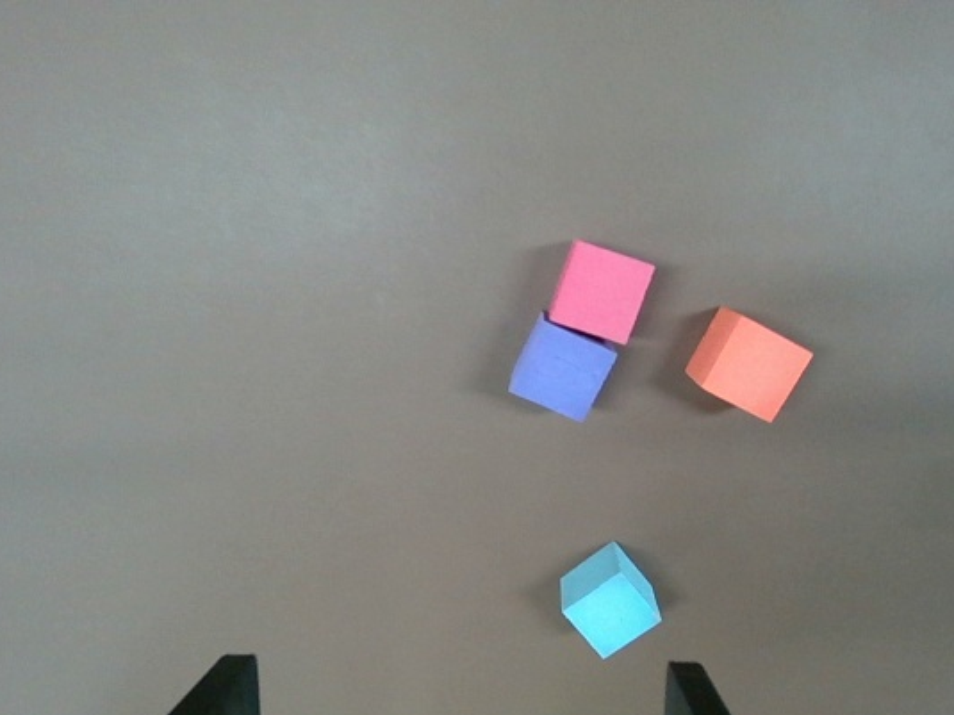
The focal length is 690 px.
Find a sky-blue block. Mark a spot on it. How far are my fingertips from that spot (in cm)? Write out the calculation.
Where the fingertips would meet: at (463, 696), depth ≈ 16.4 cm
Sky-blue block: at (610, 605), depth ≈ 57.4 cm
Forward = object depth - fingertip depth = 57.4 - 16.4 = 41.0 cm
Right of the fingertips ≈ 9.7 cm
Down from the fingertips ≈ 7.9 cm
Distance = √(forward² + right² + down²) = √(41.0² + 9.7² + 7.9²) = 42.9 cm
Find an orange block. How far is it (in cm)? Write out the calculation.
Position in the image: (744, 364)
Edges: (702, 340), (792, 389)
Apparent size = √((792 - 702)² + (389 - 340)²) = 102 px
Physical size ≈ 7.7 cm
Depth = focal length × physical size / apparent size = 690 × 7.7 / 102 = 52.1 cm
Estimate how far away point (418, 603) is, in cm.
64.6
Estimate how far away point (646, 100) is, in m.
0.514
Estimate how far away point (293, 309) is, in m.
0.569
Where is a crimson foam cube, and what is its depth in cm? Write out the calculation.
Position in the image: (601, 286)
Edges: (587, 332), (614, 252)
Apparent size = √((614 - 587)² + (332 - 252)²) = 84 px
Physical size ≈ 5.9 cm
Depth = focal length × physical size / apparent size = 690 × 5.9 / 84 = 48.5 cm
